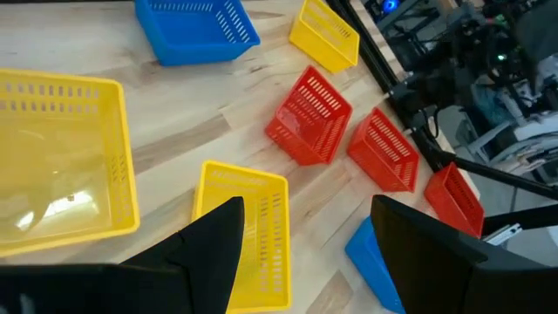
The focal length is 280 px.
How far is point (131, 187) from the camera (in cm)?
25.6
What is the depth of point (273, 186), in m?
0.369
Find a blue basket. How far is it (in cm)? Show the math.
Location: (200, 31)
Edges: (146, 32), (255, 32)
Span in the image = 255 − 146 = 109 px
Actual span ≈ 15.5 cm
Depth = focal length × actual span / span in the image = 280 × 15.5 / 109 = 39.8 cm
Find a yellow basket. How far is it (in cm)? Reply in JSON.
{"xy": [68, 204], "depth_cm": 26.9}
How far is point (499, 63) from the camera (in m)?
0.419
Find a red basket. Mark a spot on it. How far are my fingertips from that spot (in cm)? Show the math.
Where the fingertips would meet: at (308, 209), depth ≈ 11.0 cm
Red basket: at (305, 129), depth ≈ 50.3 cm
Ahead = object depth − fingertip depth = 50.3 − 11.0 = 39.3 cm
Right of the fingertips ≈ 3.2 cm
Down from the fingertips ≈ -7.3 cm
Total distance = √(ahead² + right² + down²) = √(39.3² + 3.2² + (-7.3)²) = 40.1 cm
